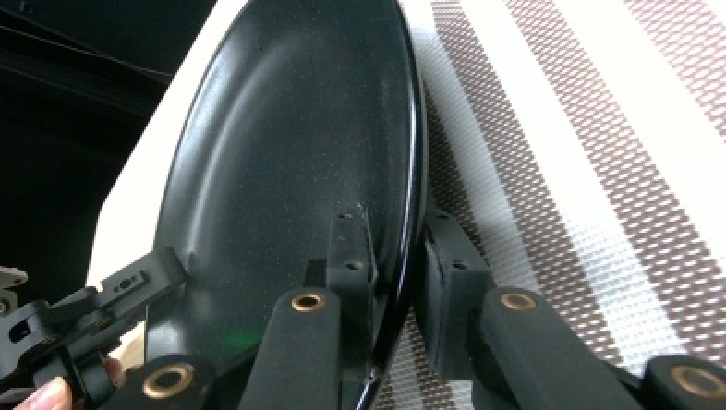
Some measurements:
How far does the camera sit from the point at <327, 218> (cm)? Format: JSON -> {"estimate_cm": 14.9}
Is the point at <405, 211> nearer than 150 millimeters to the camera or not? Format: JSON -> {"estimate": true}
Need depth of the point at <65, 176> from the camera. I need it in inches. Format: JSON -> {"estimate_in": 54.8}
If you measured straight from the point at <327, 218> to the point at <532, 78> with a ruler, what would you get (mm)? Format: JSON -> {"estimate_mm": 81}
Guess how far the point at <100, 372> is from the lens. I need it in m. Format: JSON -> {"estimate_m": 0.207}
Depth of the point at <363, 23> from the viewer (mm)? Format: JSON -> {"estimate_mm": 137}
